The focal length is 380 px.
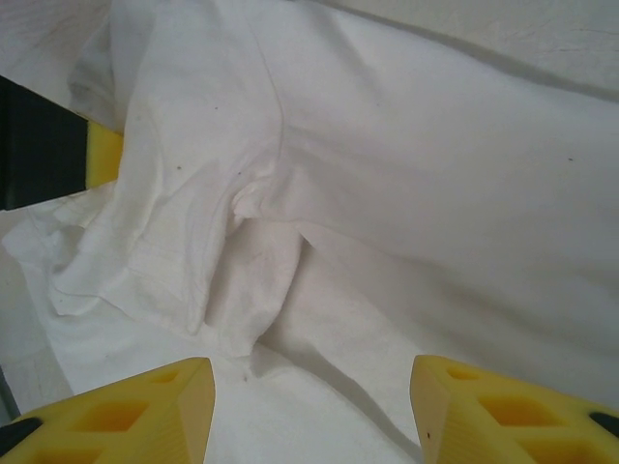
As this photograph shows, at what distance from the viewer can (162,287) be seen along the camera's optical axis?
0.667 ft

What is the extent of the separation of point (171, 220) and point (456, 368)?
162 mm

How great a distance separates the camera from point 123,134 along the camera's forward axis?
231 mm

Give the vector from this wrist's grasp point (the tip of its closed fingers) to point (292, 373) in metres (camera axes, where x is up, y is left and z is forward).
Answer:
(-0.024, 0.007, 0.068)

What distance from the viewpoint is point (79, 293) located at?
0.24 m

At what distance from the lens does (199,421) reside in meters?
0.08

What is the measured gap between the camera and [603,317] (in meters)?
0.11

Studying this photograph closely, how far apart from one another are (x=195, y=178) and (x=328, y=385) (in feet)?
0.39

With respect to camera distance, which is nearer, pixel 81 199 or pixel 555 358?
pixel 555 358

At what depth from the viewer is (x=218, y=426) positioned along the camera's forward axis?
178 millimetres

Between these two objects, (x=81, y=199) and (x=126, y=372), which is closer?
(x=126, y=372)

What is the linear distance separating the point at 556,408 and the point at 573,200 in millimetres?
75

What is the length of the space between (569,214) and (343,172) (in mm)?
80

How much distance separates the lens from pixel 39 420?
6.4 cm

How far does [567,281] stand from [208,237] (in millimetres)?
148

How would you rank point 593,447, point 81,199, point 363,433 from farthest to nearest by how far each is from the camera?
point 81,199, point 363,433, point 593,447

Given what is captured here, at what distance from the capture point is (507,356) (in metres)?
0.12

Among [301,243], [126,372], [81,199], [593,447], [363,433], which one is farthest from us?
[81,199]

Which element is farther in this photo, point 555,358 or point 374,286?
point 374,286

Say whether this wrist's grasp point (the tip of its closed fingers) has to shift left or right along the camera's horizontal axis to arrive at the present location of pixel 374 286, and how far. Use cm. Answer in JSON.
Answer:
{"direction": "right", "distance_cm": 2.5}

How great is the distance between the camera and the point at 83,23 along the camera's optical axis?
298 mm

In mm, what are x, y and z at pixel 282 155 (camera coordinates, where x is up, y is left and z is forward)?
(36, 10, 176)

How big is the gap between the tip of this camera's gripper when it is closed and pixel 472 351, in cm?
6.3

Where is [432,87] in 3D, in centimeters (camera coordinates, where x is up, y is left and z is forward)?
(5.5, -4.8, 14.2)

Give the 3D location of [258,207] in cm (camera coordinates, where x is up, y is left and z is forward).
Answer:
(1.2, 2.2, 18.0)

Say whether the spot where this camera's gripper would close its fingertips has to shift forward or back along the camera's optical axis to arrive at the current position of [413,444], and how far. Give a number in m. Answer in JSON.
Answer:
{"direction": "forward", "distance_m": 0.039}

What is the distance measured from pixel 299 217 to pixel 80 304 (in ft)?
0.55
